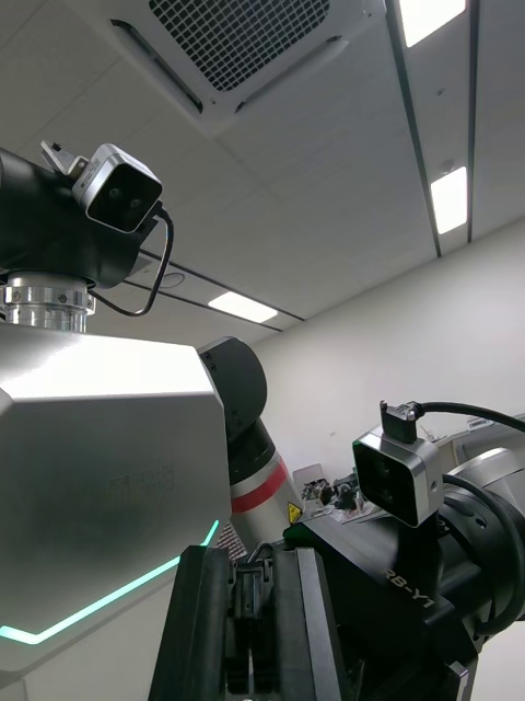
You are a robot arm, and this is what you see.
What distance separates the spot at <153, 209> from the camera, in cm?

About 30.8cm.

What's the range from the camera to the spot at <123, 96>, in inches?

It's 79.9in away.

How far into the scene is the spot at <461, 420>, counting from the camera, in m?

I'd say 4.636m.

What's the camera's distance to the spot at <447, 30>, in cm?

That's 213.7cm.

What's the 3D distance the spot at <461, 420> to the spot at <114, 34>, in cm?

Around 451.7cm.

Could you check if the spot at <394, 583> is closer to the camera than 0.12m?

Nope

